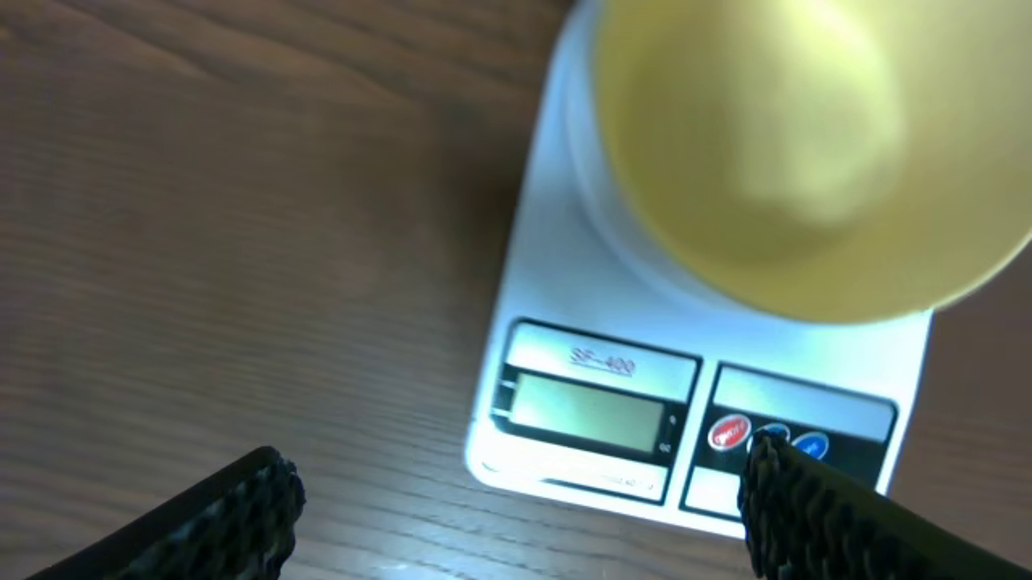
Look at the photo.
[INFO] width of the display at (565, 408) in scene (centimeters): 1.7
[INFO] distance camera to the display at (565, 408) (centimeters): 18.2
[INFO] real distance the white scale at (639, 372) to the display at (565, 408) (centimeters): 2.8
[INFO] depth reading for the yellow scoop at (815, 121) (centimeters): 16.7
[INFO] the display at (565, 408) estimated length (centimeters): 5.1
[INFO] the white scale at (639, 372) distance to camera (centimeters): 18.2
